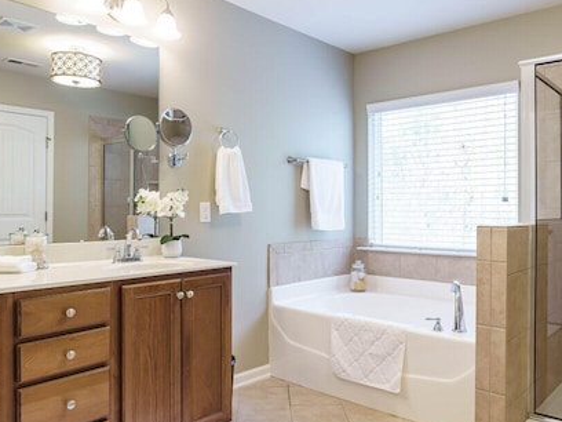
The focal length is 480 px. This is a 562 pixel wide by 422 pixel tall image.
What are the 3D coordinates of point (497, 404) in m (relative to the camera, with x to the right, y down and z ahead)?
(1.03, 0.92, 2.21)

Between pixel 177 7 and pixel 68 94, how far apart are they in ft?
2.90

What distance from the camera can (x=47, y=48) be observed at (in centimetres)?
240

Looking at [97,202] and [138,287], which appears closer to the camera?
[138,287]

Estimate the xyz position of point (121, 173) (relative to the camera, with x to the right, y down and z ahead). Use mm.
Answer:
(-859, -205, 2652)

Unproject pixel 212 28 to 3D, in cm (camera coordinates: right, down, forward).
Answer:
(-43, -116, 307)

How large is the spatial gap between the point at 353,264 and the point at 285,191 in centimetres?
96

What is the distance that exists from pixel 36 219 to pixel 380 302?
247 cm

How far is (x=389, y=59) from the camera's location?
12.8ft

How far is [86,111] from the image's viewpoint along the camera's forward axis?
2.52 metres

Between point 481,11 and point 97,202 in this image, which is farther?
point 481,11

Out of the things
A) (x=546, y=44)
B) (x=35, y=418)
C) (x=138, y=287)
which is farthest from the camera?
(x=546, y=44)

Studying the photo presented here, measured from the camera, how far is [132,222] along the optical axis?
8.85 feet

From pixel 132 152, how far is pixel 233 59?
38.2 inches

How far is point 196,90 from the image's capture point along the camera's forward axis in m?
3.00

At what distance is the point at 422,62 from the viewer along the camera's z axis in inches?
145

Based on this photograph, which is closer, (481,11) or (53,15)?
(53,15)

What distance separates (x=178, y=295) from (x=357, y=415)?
1.30 metres

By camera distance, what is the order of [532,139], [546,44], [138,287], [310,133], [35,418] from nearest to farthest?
[35,418] < [138,287] < [532,139] < [546,44] < [310,133]

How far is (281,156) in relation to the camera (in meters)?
3.51

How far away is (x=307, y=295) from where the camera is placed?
365 centimetres

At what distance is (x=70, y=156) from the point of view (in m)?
2.44

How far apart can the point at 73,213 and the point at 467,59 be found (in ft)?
9.29
